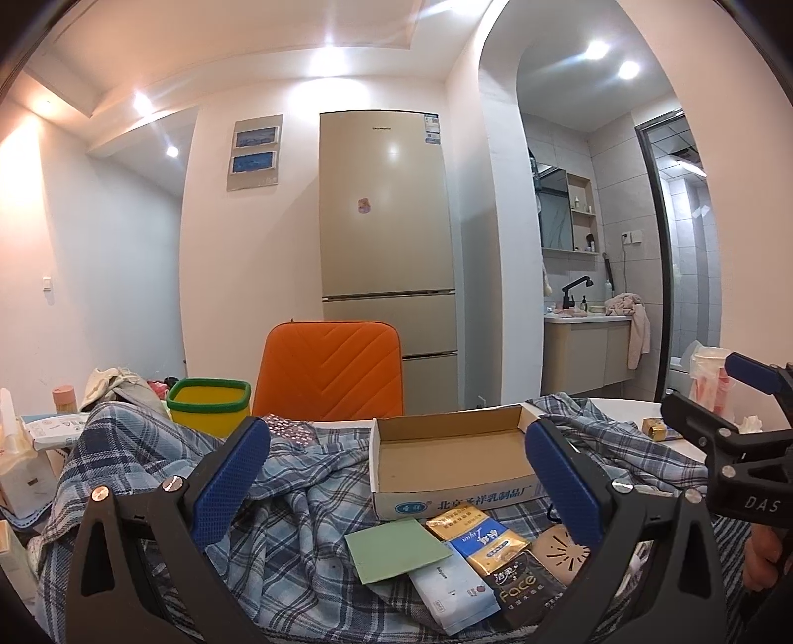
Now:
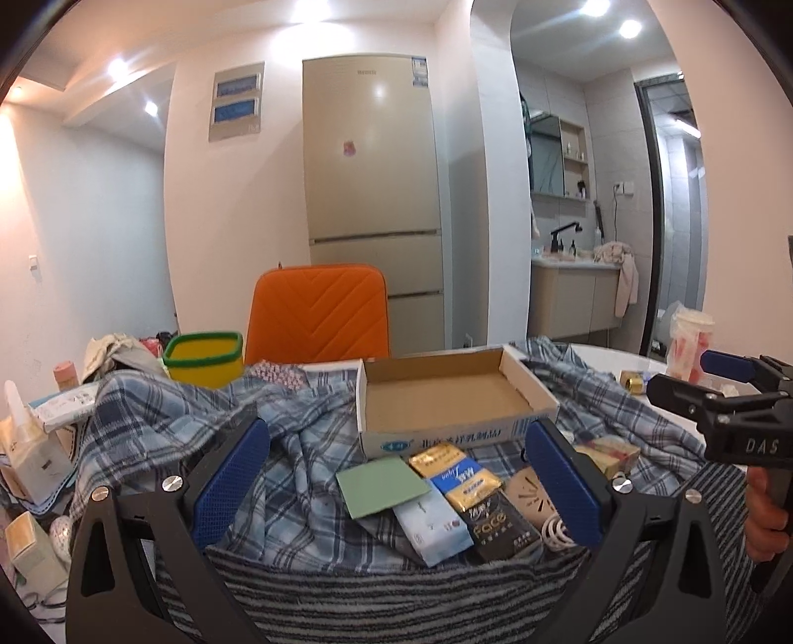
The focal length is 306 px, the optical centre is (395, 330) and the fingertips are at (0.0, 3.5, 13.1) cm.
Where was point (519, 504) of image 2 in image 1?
[549, 564]
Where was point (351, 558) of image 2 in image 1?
[360, 625]
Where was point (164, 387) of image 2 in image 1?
[162, 426]
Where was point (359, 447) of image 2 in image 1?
[371, 508]
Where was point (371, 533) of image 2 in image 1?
[383, 600]
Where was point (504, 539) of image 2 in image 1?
[534, 602]
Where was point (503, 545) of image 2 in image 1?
[533, 609]
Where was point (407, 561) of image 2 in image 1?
[424, 629]
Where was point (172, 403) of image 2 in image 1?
[169, 445]
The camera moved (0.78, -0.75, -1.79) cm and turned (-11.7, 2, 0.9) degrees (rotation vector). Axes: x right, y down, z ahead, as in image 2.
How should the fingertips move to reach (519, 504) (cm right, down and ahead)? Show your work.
Same point in image 1: (549, 564)
Lens distortion: too large to triangulate
Depth: about 22.1 cm
Right of the camera: about 11.0 cm
Down from the camera: about 15.3 cm
Offset = (right, down, depth) - fingertips = (11.0, 15.3, 22.1) - (0.0, 3.5, 13.1) = (11.0, 11.8, 9.0) cm
If I closed now, would that point be between the fingertips? no
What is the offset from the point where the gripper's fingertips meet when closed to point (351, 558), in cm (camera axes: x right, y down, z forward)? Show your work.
Same point in image 1: (360, 625)
Lens distortion: too large to triangulate
Depth: about 19.3 cm
Right of the camera: about -3.5 cm
Down from the camera: about 18.3 cm
Offset = (right, down, depth) - fingertips = (-3.5, 18.3, 19.3) - (0.0, 3.5, 13.1) = (-3.5, 14.8, 6.2) cm
If I closed now, would that point be between the fingertips? no
